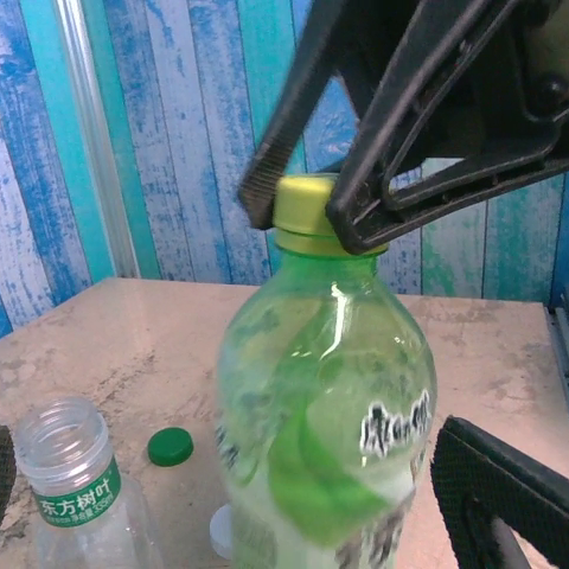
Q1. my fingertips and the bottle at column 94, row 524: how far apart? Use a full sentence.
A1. From the fingertips, the distance to the bottle at column 94, row 524 comes to 14.8 centimetres.

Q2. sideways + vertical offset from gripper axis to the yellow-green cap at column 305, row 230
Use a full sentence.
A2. The sideways and vertical offset from the gripper's axis to the yellow-green cap at column 305, row 230 is 2.1 centimetres to the right and 3.2 centimetres up.

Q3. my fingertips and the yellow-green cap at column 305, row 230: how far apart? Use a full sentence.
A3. From the fingertips, the distance to the yellow-green cap at column 305, row 230 comes to 5.5 centimetres.

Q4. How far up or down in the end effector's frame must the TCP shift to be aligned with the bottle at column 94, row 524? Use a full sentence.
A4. The up/down move of the end effector in its own frame that lines it up with the bottle at column 94, row 524 is 11.9 centimetres down.

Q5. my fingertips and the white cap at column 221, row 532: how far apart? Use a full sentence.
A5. From the fingertips, the distance to the white cap at column 221, row 532 comes to 26.0 centimetres.

